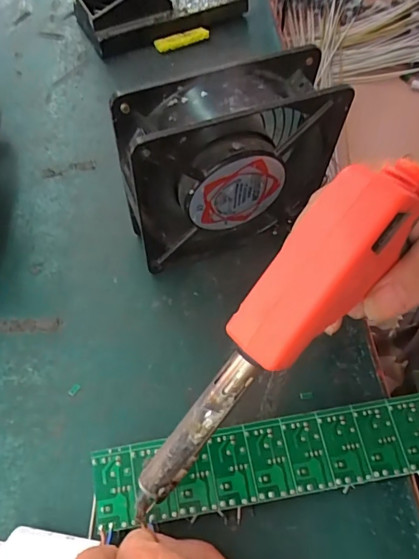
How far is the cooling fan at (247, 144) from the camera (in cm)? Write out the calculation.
Edges: (119, 157), (355, 94)
Actual size ~ 15.0 cm
Size in pixels = sqrt((355 - 119)**2 + (157 - 94)**2) = 244 px
Focal length ~ 440 px
Distance = focal length * actual size / size in pixels = 440 * 15.0 / 244 = 27.0 cm
